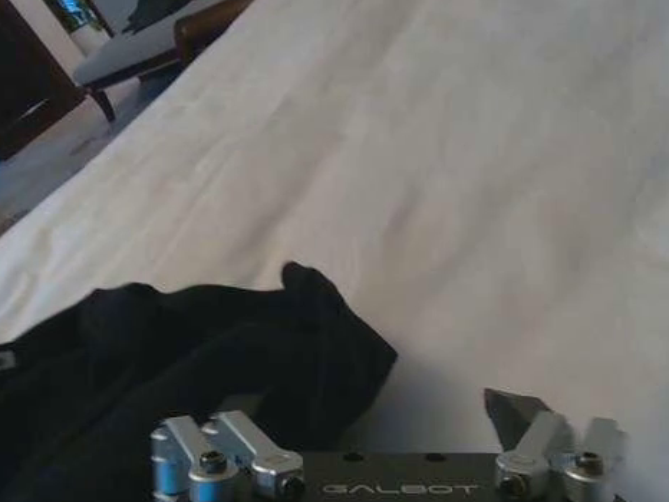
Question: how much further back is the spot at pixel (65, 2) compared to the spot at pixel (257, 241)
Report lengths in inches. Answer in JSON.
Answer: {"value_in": 190.4}

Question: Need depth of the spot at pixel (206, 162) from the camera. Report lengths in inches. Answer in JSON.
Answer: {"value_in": 21.3}

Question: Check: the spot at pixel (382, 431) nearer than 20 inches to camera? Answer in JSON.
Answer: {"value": true}

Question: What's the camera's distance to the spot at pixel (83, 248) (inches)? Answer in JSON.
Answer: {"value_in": 20.5}

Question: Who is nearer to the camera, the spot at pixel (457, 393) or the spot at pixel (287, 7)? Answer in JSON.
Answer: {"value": "spot at pixel (457, 393)"}

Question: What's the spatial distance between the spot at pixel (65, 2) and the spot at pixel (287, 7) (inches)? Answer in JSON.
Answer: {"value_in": 206.6}

